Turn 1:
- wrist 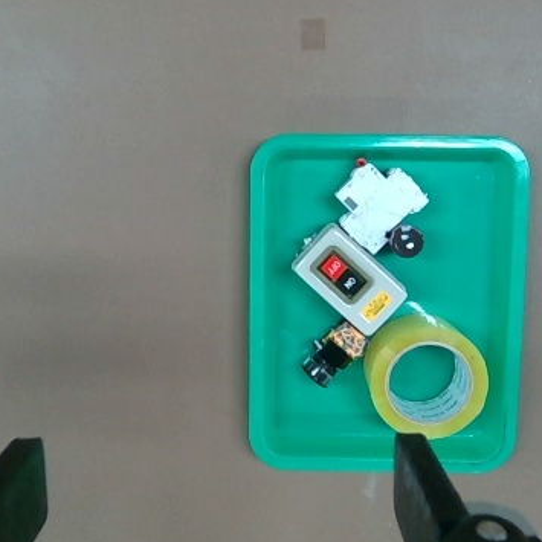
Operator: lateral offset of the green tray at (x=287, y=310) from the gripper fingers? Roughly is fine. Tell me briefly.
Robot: Estimate: 4 centimetres to the right.
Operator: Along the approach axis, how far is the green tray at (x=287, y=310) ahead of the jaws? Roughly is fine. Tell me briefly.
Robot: Around 43 centimetres to go.
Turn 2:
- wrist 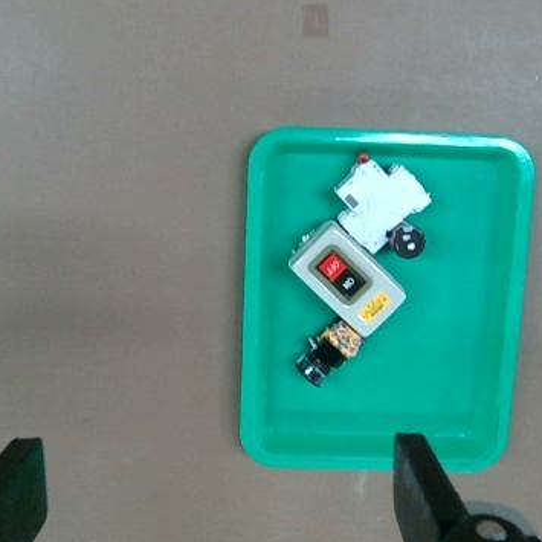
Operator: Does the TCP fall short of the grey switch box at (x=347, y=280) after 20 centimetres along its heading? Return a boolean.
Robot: true
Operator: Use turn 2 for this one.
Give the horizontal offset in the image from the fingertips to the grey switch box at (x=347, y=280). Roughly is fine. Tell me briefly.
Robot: About 9 centimetres to the right.
